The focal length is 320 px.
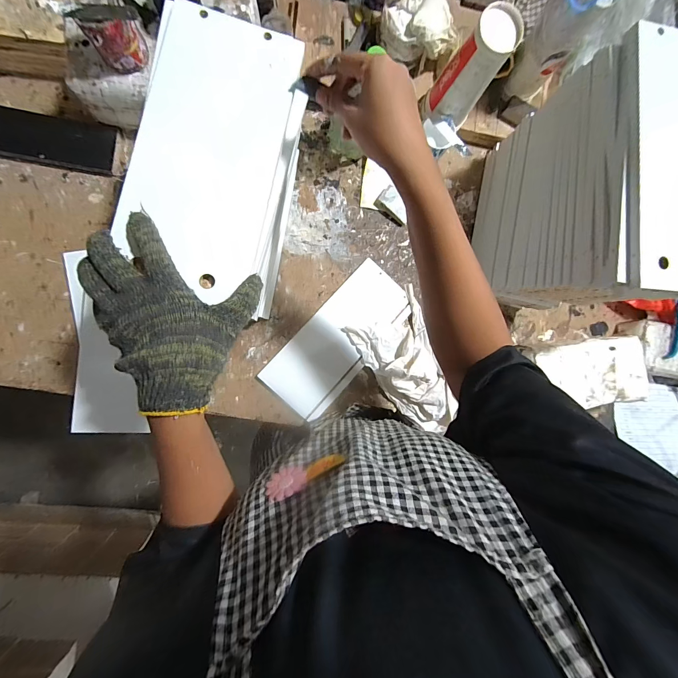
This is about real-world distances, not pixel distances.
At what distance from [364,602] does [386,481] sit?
74 millimetres

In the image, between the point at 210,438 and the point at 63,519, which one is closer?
the point at 210,438

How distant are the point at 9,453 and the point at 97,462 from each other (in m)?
0.271

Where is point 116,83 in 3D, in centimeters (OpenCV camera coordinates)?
(-31.1, -35.7, 44.3)

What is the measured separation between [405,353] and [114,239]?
43.5 cm

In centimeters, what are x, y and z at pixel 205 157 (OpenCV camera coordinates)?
(-14.0, -19.1, 33.3)

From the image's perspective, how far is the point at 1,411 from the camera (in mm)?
1088

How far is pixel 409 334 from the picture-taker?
1.856 ft

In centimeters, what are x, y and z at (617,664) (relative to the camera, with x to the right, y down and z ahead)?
(12.5, 14.6, 14.2)

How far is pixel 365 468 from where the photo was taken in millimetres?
252

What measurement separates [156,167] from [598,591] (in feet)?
1.486

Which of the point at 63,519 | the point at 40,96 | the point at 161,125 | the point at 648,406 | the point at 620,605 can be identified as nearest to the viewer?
the point at 620,605

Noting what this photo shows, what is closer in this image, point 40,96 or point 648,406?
point 40,96

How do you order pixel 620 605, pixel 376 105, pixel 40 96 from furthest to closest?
1. pixel 40 96
2. pixel 376 105
3. pixel 620 605

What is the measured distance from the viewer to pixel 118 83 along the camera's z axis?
44.4cm

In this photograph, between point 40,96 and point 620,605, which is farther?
point 40,96

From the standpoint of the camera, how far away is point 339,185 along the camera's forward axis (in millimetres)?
594

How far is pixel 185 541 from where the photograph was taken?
30.7 centimetres

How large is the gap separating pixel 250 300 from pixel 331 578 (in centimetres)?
22.6

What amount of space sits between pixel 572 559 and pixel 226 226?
0.403 metres

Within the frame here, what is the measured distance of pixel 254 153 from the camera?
35.1cm

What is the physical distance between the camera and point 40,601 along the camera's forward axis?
821mm

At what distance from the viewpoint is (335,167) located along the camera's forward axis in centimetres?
59.1
